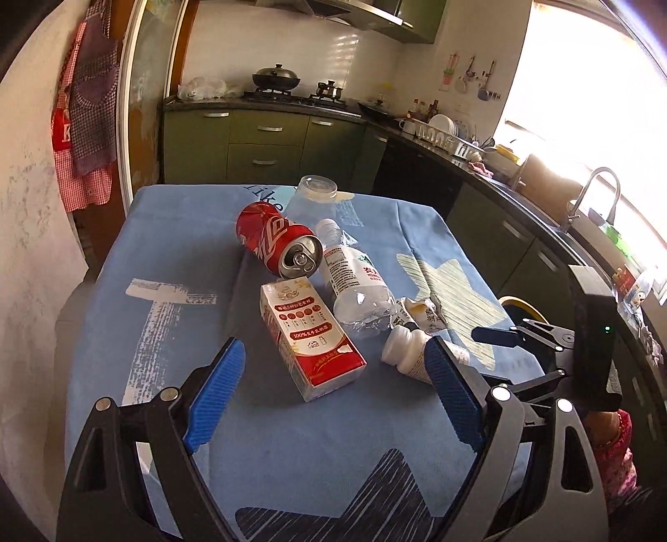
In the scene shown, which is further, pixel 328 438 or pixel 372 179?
pixel 372 179

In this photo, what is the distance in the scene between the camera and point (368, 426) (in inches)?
7.50

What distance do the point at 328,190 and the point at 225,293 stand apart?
7.57 inches

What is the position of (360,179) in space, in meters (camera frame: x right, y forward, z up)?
(0.197, 1.618, 0.630)

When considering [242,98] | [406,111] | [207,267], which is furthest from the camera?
[406,111]

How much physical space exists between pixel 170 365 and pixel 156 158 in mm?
1378

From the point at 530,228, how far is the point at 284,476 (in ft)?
3.13

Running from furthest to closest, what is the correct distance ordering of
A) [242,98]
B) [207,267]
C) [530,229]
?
[242,98] → [530,229] → [207,267]

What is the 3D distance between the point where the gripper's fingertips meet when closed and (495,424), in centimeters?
9.1

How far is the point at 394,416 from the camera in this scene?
0.662 feet

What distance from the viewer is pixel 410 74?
5.018 ft

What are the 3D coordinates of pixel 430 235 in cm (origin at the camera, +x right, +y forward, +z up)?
(19.7, 47.9, 7.7)

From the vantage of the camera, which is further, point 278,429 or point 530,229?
point 530,229

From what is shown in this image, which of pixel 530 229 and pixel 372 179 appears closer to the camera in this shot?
pixel 530 229

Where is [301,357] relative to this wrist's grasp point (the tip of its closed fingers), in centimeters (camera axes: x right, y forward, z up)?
(-2.2, 6.0, -2.9)

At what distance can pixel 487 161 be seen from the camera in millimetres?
1220

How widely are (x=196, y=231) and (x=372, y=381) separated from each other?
11.69 inches

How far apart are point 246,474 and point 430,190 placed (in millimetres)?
1226

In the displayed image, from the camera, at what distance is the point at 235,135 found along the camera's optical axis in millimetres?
1229

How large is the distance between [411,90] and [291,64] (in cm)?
93.9

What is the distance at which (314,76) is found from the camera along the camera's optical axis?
4.984 feet

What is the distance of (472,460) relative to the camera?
171 mm

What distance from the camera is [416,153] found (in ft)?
3.71

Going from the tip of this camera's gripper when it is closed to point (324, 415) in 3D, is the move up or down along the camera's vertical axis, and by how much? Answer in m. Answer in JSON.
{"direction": "down", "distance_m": 0.083}

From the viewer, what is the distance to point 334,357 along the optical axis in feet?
0.65

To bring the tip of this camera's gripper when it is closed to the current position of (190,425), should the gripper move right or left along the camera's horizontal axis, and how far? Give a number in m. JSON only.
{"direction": "left", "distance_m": 0.042}

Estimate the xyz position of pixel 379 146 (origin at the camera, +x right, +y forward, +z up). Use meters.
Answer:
(0.293, 1.376, 0.764)
